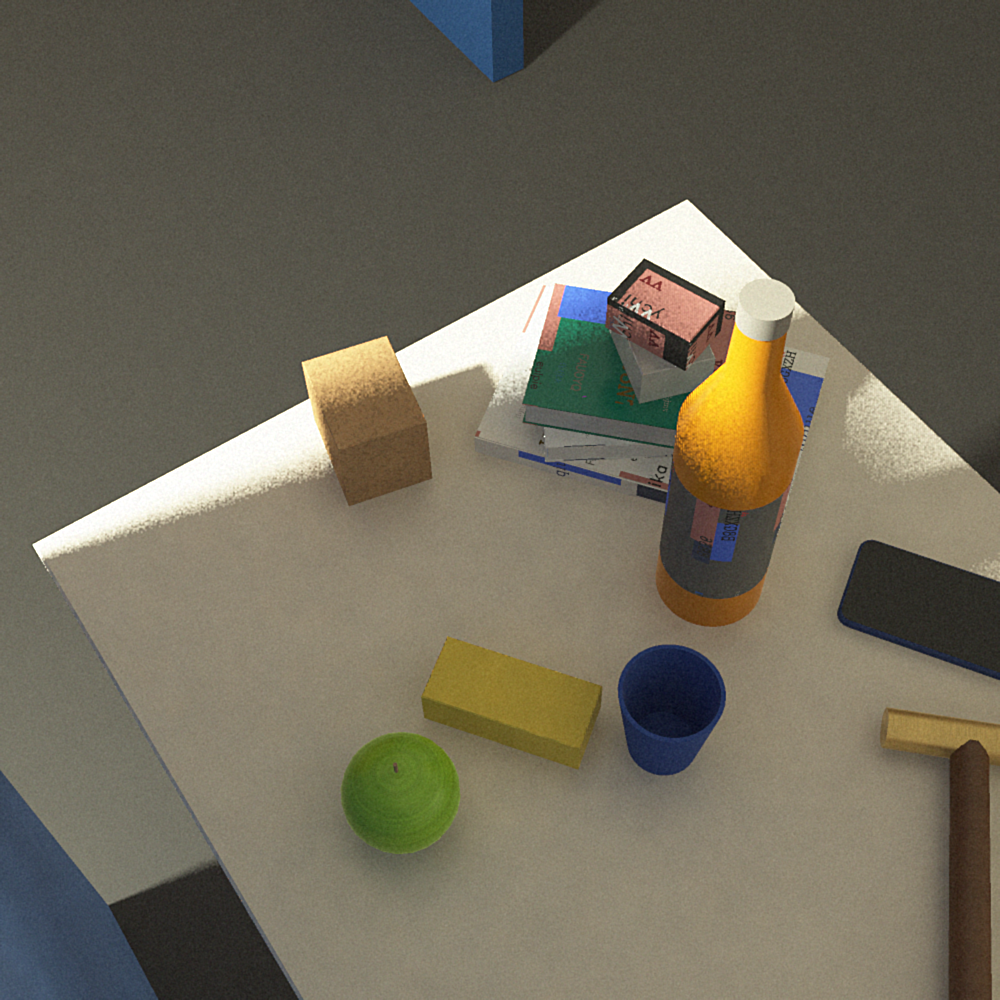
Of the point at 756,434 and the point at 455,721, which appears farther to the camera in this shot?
the point at 455,721

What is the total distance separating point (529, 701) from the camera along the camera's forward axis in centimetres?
93.1

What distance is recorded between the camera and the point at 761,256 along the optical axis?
2086 mm

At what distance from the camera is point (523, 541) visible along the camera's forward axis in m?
1.039

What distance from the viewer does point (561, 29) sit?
237.4 centimetres

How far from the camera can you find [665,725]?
0.953 meters

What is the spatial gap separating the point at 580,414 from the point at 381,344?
156 mm

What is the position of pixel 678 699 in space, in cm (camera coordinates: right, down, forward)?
(11.8, 13.2, 94.3)

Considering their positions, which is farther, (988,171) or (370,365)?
(988,171)

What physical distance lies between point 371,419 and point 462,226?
3.850 feet

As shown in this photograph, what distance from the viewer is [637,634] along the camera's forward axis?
99.5cm

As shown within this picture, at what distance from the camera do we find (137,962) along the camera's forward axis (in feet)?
5.007

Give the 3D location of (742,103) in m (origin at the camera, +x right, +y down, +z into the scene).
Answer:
(0.386, -0.632, 2.267)

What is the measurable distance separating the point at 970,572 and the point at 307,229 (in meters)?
1.364

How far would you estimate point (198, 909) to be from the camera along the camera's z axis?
1570 mm

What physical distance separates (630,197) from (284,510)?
1.247 metres

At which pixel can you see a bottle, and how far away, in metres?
(732, 469), 0.840 metres

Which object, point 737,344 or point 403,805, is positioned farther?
point 403,805
